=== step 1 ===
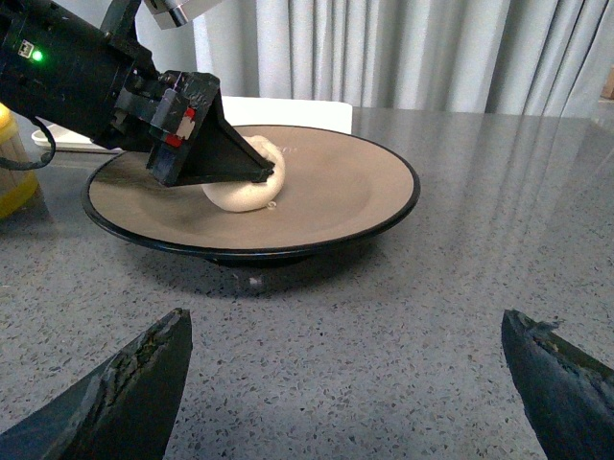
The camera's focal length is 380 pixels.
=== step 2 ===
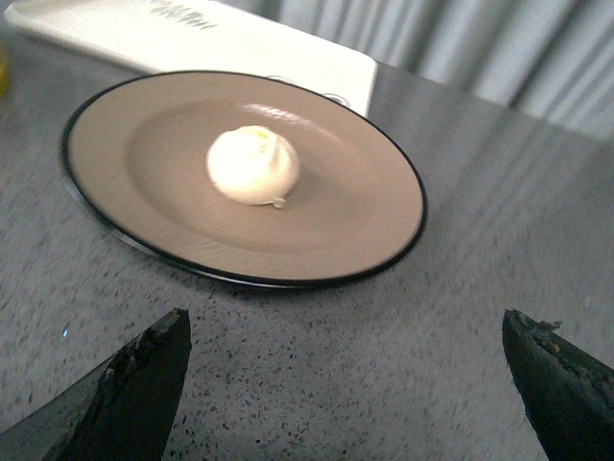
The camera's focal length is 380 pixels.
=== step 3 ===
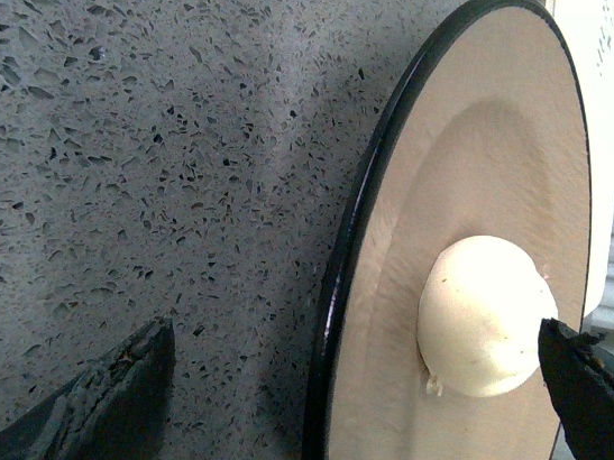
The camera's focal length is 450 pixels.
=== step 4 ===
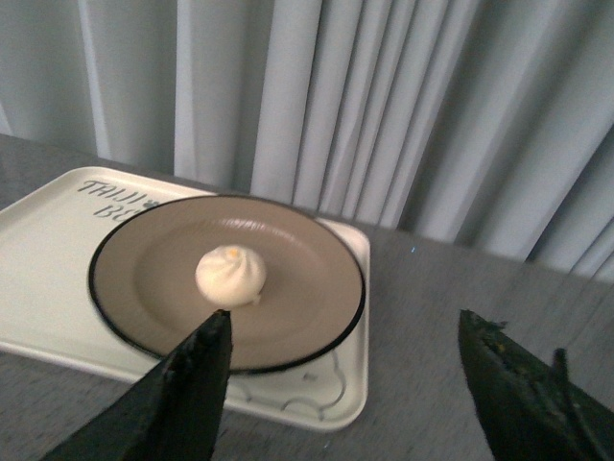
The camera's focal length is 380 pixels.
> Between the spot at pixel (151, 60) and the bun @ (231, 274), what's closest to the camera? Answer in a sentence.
Of the spot at pixel (151, 60) and the bun @ (231, 274), the lower depth value goes to the bun @ (231, 274).
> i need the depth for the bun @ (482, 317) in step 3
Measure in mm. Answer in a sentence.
The depth at the bun @ (482, 317) in step 3 is 141mm.
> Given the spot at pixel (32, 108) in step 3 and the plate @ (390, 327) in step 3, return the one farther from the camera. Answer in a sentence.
For the spot at pixel (32, 108) in step 3 versus the plate @ (390, 327) in step 3, the deeper object is the plate @ (390, 327) in step 3.
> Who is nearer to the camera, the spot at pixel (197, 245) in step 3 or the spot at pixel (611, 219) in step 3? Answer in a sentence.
Between the spot at pixel (197, 245) in step 3 and the spot at pixel (611, 219) in step 3, the one more in the foreground is the spot at pixel (197, 245) in step 3.
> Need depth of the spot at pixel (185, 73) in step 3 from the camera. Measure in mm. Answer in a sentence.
Along the camera's viewing axis, the spot at pixel (185, 73) in step 3 is 110mm out.
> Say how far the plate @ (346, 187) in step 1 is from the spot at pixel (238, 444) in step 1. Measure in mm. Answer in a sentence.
The plate @ (346, 187) in step 1 and the spot at pixel (238, 444) in step 1 sit about 200mm from each other.
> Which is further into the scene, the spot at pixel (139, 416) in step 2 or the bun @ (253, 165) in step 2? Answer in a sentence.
Of the spot at pixel (139, 416) in step 2 and the bun @ (253, 165) in step 2, the more distant from the viewpoint is the bun @ (253, 165) in step 2.
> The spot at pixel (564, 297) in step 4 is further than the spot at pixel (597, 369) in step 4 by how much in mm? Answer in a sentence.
The depth offset of the spot at pixel (564, 297) in step 4 relative to the spot at pixel (597, 369) in step 4 is 97mm.
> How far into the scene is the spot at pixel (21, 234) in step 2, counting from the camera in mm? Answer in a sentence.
The distance between the camera and the spot at pixel (21, 234) in step 2 comes out to 211mm.
